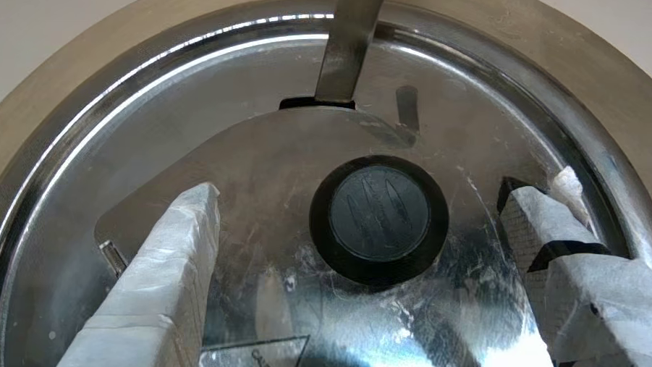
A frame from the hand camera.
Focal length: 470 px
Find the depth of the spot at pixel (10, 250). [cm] 17.0 centimetres
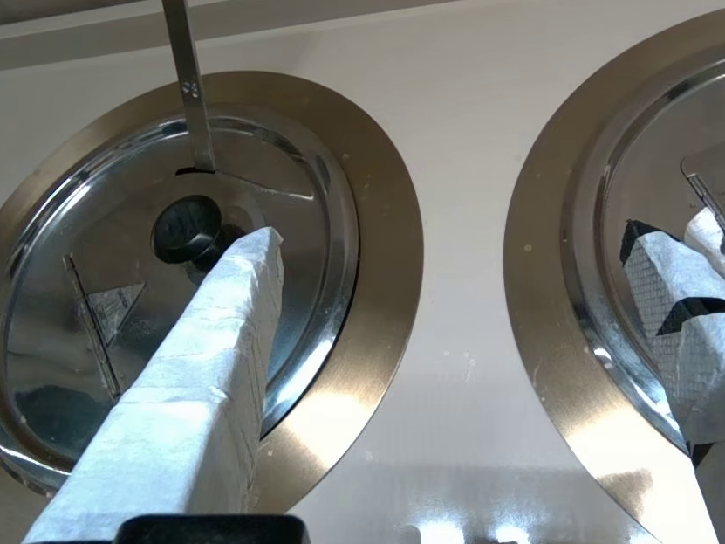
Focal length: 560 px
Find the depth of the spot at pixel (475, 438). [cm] 23.7 centimetres
